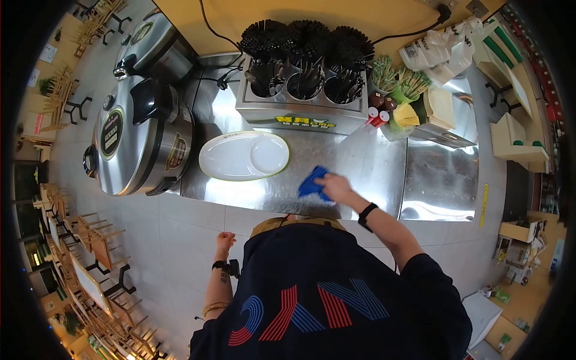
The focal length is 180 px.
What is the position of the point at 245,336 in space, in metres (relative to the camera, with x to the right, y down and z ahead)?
(-0.065, 0.218, 0.182)

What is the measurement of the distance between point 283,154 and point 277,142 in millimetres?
53

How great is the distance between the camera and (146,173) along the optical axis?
45.6 cm

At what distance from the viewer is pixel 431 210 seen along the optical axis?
1.850 metres

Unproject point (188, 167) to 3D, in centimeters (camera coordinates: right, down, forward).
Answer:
(-44.5, -6.0, 69.9)

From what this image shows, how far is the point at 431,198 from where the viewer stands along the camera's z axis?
2.358 ft

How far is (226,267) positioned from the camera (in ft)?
1.853

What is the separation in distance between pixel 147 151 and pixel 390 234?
0.730 meters

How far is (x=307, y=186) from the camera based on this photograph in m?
0.708

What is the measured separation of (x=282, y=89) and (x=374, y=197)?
1.804 ft

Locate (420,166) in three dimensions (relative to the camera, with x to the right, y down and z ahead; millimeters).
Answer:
(602, -70, 712)

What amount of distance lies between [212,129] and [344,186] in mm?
641

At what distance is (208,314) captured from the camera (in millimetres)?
346

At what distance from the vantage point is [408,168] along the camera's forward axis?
715 mm

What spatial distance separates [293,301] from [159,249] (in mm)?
2044

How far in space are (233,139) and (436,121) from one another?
2.823 ft

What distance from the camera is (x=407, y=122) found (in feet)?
2.099

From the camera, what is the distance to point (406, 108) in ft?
2.052
